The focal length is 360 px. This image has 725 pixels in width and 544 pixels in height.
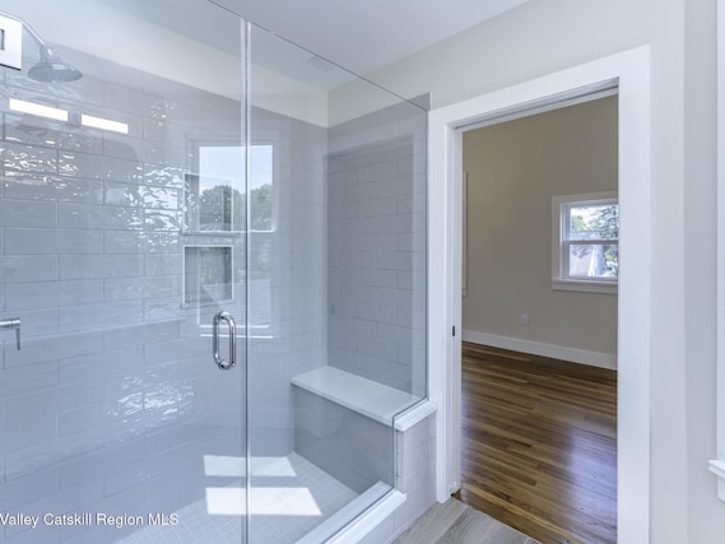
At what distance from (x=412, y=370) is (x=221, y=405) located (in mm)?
1147

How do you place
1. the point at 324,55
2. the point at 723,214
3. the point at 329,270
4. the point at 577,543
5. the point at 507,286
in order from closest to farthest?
the point at 723,214, the point at 577,543, the point at 324,55, the point at 329,270, the point at 507,286

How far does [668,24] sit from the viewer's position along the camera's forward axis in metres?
1.35

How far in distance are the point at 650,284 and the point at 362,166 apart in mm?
1733

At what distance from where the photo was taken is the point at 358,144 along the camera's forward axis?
249cm

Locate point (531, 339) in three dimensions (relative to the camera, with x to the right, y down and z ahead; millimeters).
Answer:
(2143, 857, 4636)

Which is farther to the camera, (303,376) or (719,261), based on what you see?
(303,376)

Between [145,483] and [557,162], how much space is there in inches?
193

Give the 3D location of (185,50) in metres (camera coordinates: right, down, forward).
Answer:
(-0.97, -1.21, 1.91)

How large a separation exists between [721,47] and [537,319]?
3779mm

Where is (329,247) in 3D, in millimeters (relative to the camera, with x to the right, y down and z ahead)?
(-248, -178, 2603)

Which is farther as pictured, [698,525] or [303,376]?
[303,376]

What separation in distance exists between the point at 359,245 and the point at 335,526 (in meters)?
1.62

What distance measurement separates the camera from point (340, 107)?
8.33ft

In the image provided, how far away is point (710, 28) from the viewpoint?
124 cm

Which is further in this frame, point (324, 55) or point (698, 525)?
point (324, 55)

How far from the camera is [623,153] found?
144 centimetres

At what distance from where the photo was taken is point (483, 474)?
2.24 m

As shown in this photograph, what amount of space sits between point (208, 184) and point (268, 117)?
612mm

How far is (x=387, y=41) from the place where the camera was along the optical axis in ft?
6.71

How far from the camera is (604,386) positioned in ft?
11.6

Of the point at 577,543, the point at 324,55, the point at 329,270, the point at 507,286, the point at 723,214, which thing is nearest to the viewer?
the point at 723,214

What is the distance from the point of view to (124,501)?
1693mm
